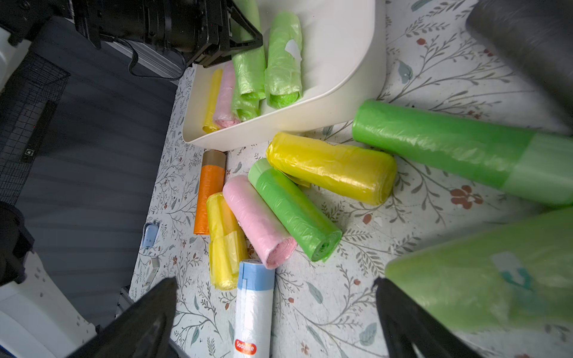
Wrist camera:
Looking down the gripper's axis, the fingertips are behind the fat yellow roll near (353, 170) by 11.1 centimeters.
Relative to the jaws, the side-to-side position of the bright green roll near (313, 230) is 3.5 centimeters to the right.
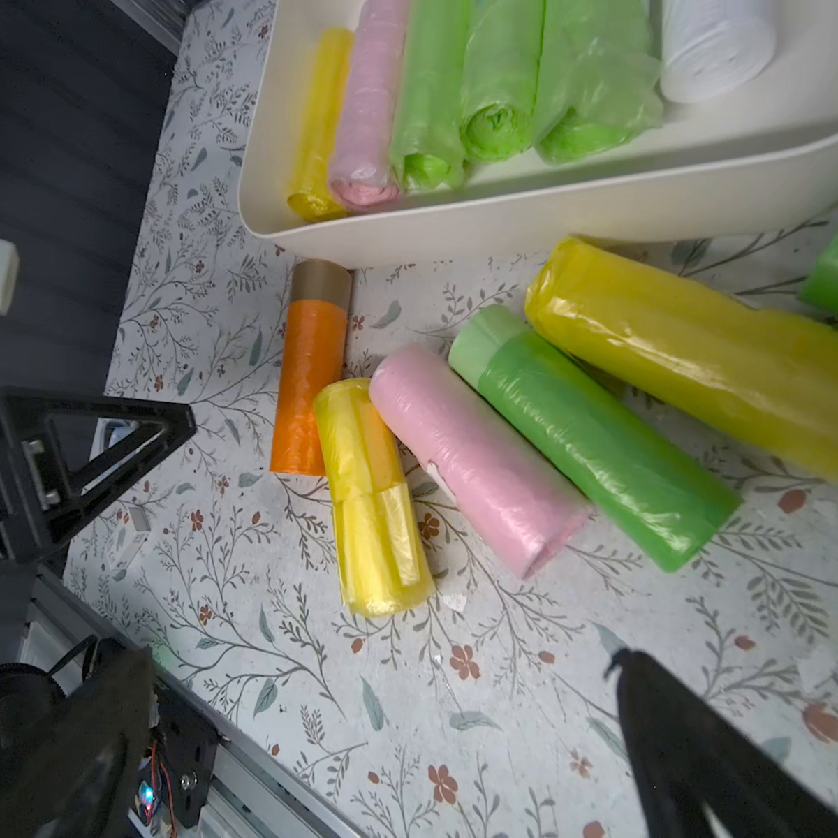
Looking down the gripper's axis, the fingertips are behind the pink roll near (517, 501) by 11.8 centimeters.
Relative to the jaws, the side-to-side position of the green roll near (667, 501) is 11.3 centimeters to the right.
